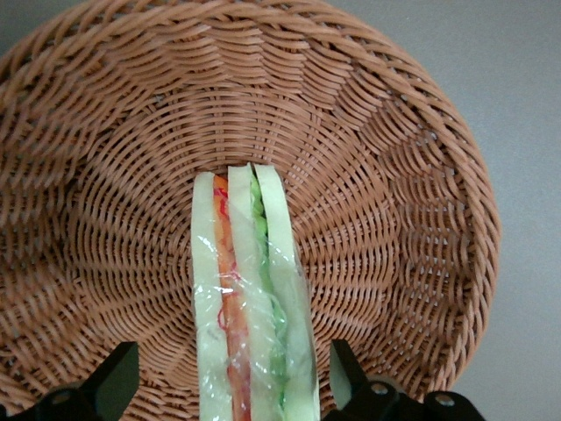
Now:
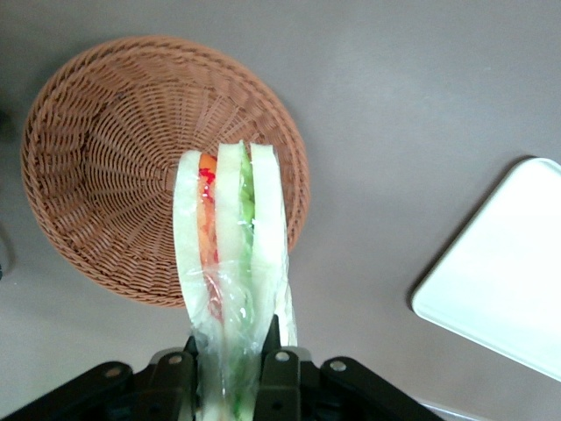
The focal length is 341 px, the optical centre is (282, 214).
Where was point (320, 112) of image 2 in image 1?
[497, 179]
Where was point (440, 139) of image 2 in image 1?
out of view
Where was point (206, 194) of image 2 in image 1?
moved
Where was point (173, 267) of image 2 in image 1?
[195, 400]
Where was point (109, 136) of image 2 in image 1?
[123, 171]
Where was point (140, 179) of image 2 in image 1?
[167, 253]
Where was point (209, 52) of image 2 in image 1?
[374, 37]
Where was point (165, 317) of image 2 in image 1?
out of view
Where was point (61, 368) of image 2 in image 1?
out of view
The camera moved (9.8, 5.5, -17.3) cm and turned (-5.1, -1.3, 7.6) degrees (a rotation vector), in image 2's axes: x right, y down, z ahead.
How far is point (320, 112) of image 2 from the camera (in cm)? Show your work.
In image 1: (497, 179)
Lens distortion: small
Corrected for the turn = (497, 179) rotated by (5.1, 1.3, -7.6) degrees = (503, 118)
Parallax in x = 503 - 320 = 183 px
Pixels from centre = 503 - 282 = 221 px
Depth = (focal length × move right - pixels from centre × move ahead) / parallax = (341 × 9.8 - 221 × (-17.3)) / 183 = (3341.8 - (-3823.3)) / 183 = 7165.1 / 183 = 39.2 cm
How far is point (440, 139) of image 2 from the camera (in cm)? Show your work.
In image 1: out of view, so can't triangulate
Estimated depth ≈ 40.9 cm
